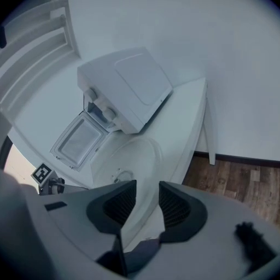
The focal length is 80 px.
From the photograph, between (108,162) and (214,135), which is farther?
(214,135)

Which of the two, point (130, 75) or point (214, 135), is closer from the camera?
point (130, 75)

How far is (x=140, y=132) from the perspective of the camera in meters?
0.29

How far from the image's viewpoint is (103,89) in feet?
0.59

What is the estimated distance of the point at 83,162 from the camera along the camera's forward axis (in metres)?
0.51

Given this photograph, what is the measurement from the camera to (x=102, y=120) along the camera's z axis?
1.861ft

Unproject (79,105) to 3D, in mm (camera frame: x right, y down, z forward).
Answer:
(-569, -321, 658)

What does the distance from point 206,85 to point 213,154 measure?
556mm

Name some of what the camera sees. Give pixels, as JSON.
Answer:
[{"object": "plate", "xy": [131, 159]}]

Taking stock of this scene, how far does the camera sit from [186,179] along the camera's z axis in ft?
2.31

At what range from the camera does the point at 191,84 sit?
29.3 centimetres

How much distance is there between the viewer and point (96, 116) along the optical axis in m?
0.54

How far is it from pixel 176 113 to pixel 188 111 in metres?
0.04

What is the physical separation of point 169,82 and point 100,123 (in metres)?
0.51

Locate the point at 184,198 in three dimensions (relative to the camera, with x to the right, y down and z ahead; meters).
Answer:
(0.035, 0.047, 0.053)

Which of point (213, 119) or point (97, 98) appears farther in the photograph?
point (213, 119)

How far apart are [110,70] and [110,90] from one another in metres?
0.06

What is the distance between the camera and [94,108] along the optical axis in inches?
20.69
